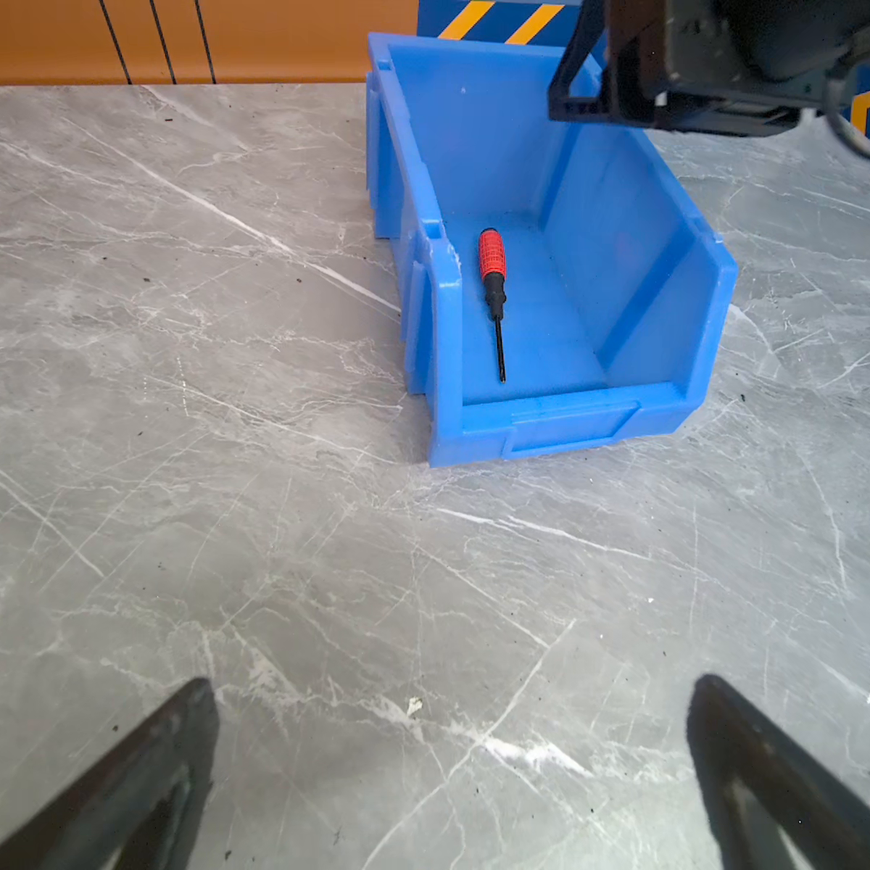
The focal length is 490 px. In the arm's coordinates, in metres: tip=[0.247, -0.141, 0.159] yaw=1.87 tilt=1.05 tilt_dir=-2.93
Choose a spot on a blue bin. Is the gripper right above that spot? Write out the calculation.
Blue bin: at (621, 267)
Spot straight below the gripper: (403, 745)
Gap right in the image ≈ 0.114 m
Gap up in the image ≈ 0.234 m
Image right, in the arm's axes = (cos(yaw), sin(yaw)) = (cos(1.87), sin(1.87)) = (-0.295, 0.956)
Image up, in the arm's axes = (-sin(yaw), cos(yaw)) = (-0.956, -0.295)
Move = gap right × image right + gap up × image up = 0.114 × (-0.295, 0.956) + 0.234 × (-0.956, -0.295) = (-0.257, 0.040) m
Goal = tip + move = (0.247, -0.141) + (-0.257, 0.040) = (-0.010, -0.101) m
Length of the move = √((-0.257)² + 0.040²) = 0.260 m
Lined up (within 0.02 m)? 0.260 ≥ 0.02, so no
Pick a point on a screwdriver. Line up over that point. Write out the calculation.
Screwdriver: at (491, 243)
Spot straight below the gripper: (403, 745)
Gap right in the image ≈ 0.043 m
Gap up in the image ≈ 0.296 m
Image right, in the arm's axes = (cos(yaw), sin(yaw)) = (cos(1.87), sin(1.87)) = (-0.295, 0.956)
Image up, in the arm's axes = (-sin(yaw), cos(yaw)) = (-0.956, -0.295)
Move = gap right × image right + gap up × image up = 0.043 × (-0.295, 0.956) + 0.296 × (-0.956, -0.295) = (-0.296, -0.046) m
Goal = tip + move = (0.247, -0.141) + (-0.296, -0.046) = (-0.049, -0.187) m
Length of the move = √((-0.296)² + (-0.046)²) = 0.300 m
Lined up to begin with (within 0.02 m)? 0.300 ≥ 0.02, so no
